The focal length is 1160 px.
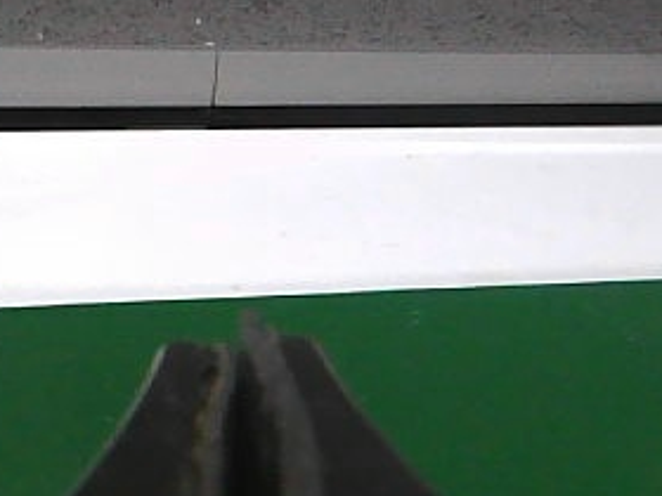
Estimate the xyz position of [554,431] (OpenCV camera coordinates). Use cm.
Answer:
(7.6, 6.2, 41.4)

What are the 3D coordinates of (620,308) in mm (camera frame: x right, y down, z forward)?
(110, 22, 461)

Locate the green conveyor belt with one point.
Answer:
(608,442)

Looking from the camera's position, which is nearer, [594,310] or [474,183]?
[594,310]

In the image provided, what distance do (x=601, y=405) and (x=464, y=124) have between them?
0.260m

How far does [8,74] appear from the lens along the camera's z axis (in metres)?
0.578

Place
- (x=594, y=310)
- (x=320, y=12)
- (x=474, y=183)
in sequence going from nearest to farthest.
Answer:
(x=594, y=310) < (x=320, y=12) < (x=474, y=183)

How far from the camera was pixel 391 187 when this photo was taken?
602 mm

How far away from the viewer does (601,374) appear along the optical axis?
0.435 meters

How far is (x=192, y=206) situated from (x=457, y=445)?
0.718ft

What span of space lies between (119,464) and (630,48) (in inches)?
22.48

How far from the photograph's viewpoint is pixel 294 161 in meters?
0.606

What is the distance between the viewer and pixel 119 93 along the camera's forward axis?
0.601 m

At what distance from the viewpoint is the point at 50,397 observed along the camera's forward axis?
0.394 m

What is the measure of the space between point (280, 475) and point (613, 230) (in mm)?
532

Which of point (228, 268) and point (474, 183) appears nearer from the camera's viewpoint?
point (228, 268)

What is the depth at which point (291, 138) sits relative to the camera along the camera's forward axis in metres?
0.620

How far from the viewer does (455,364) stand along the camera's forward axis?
1.410 feet
